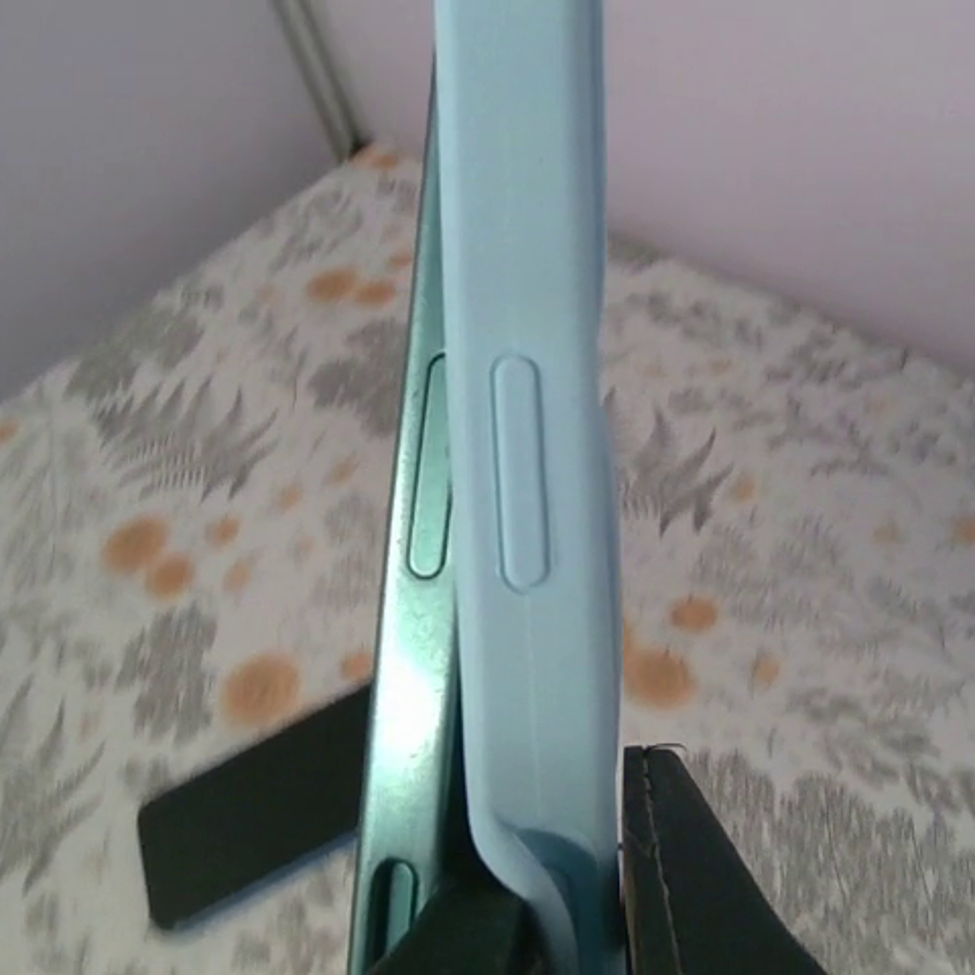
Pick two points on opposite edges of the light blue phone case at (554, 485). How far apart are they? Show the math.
Physical span ≈ 1.2 cm
Opposite edges: (453, 489), (614, 484)
Span in the image = √((614 - 453)² + (489 - 484)²) = 161 px
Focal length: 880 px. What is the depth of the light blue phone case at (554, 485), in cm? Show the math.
Distance from the camera = focal length × physical span / span in the image = 880 × 1.2 / 161 = 6.6 cm
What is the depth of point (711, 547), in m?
0.461
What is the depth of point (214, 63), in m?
0.687
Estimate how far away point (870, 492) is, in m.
0.465
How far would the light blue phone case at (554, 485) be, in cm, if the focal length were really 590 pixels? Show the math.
Distance from the camera = focal length × physical span / span in the image = 590 × 1.2 / 161 = 4.4 cm
